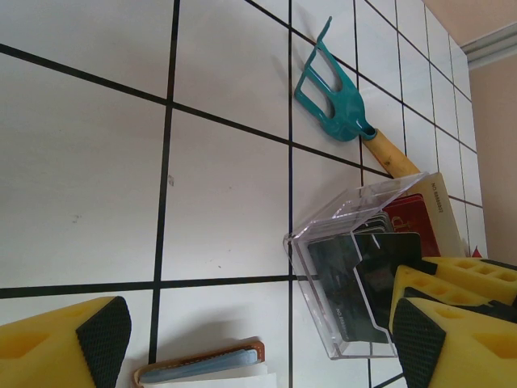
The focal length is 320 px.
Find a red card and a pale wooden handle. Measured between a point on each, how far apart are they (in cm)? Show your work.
Red card: pixel (408, 214), depth ≈ 23.9 cm
Pale wooden handle: pixel (388, 155), depth ≈ 31.3 cm
Offset across the image ≈ 5.6 cm
Depth offset = 31.3 - 23.9 = 7.4 cm
Straight-line distance = √(offset across the image² + depth offset²) = √(5.6² + 7.4²) = 9.3 cm
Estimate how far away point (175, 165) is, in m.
0.18
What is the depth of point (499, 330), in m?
0.07
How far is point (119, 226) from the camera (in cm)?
15.6
